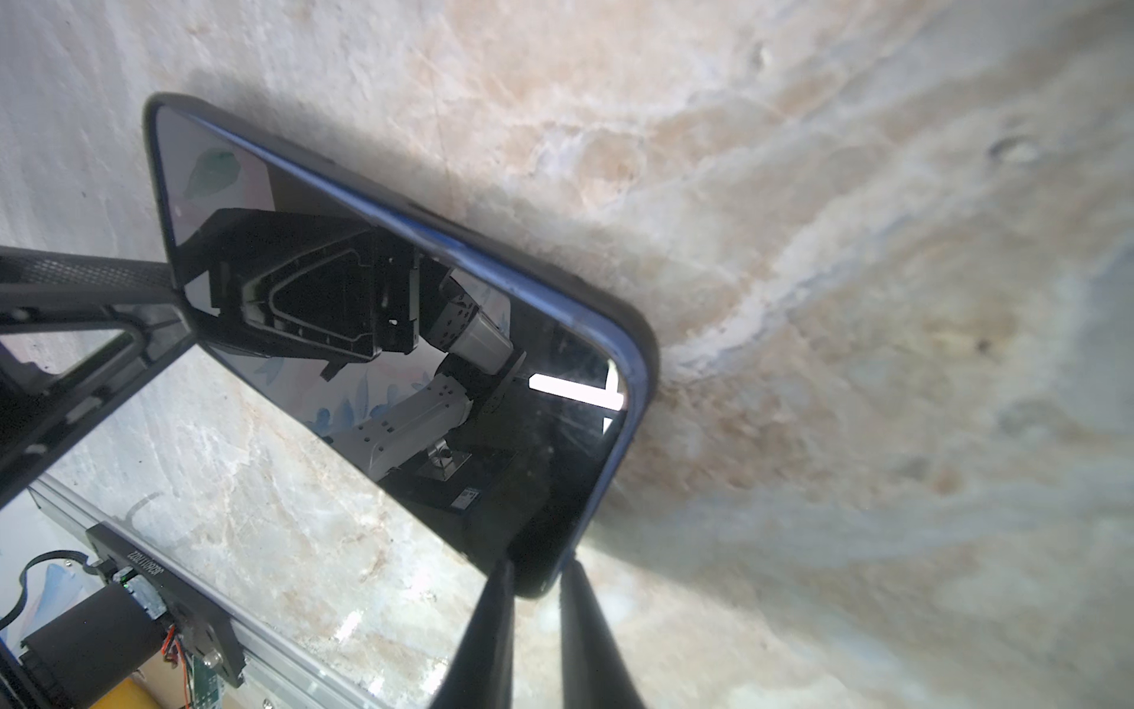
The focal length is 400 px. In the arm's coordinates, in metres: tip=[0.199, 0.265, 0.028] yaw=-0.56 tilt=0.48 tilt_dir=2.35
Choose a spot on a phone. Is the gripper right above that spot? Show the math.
Phone: pixel (470, 373)
Spot straight below the gripper: (538, 572)
Error right in the picture ≈ -0.018 m
Error up in the picture ≈ 0.045 m
Picture right, in the arm's axes = (cos(yaw), sin(yaw)) = (cos(-0.56), sin(-0.56)) = (0.847, -0.531)
Picture up, in the arm's axes = (-sin(yaw), cos(yaw)) = (0.531, 0.847)
Move = error right * picture right + error up * picture up = -0.018 * (0.847, -0.531) + 0.045 * (0.531, 0.847) = (0.009, 0.048) m
Target = tip + move = (0.199, 0.265) + (0.009, 0.048) = (0.208, 0.313) m
Length of the move = sqrt(0.009^2 + 0.048^2) = 0.049 m
Lined up (within 0.02 m)? 0.049 >= 0.02, so no
